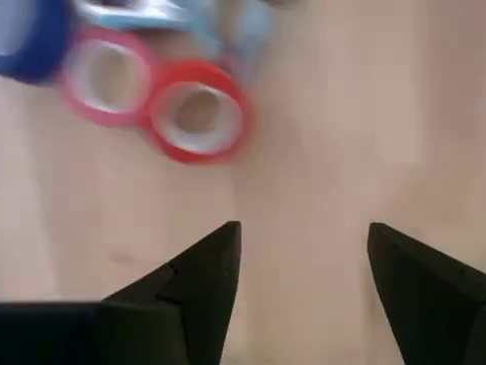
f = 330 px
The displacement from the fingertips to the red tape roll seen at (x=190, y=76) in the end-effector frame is 6.1 cm left, 4.7 cm up and 10.4 cm forward.
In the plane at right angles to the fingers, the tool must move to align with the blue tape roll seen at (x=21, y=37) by 15.4 cm left and 6.8 cm up.
